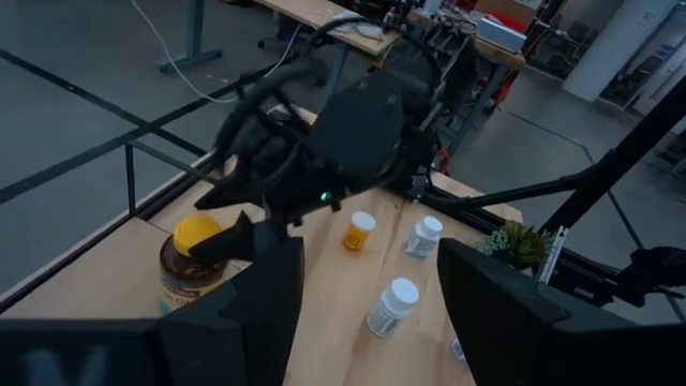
**left or right: which way does the yellow cap at (196, 228) go to reach the white-capped medicine bottle at (399, 298)?
(a) right (b) left**
a

**To get the amber yellow-labelled bottle at (189, 279) over to the white-capped medicine bottle at (399, 298), would it have to go right or left in the image?
(a) right (b) left**
a

**Going by the photo, to move the white cap at (362, 220) to where the yellow cap at (196, 228) is, would you go right or left?
(a) left (b) right**
a

**Which way does the white cap at (362, 220) need to move relative to the camera to reach the yellow cap at (196, 228), farther or closer?
(a) closer (b) farther**
a

